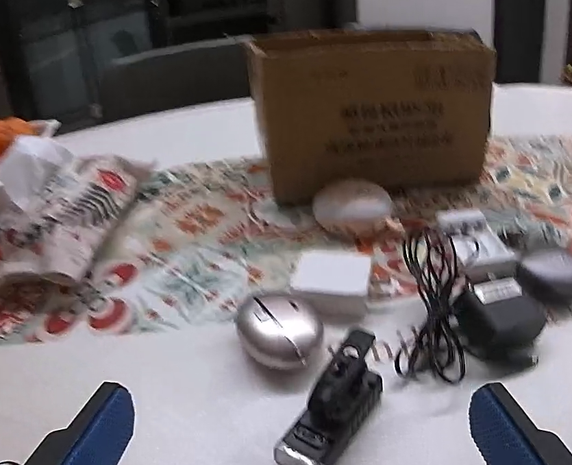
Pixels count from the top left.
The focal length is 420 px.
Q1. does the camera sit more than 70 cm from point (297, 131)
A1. nope

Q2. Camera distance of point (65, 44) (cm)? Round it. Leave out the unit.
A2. 146

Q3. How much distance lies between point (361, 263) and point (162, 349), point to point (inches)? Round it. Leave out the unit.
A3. 6

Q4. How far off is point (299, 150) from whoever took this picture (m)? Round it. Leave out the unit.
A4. 0.39

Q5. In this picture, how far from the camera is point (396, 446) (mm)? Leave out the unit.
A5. 200

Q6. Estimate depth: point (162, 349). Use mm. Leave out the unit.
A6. 277

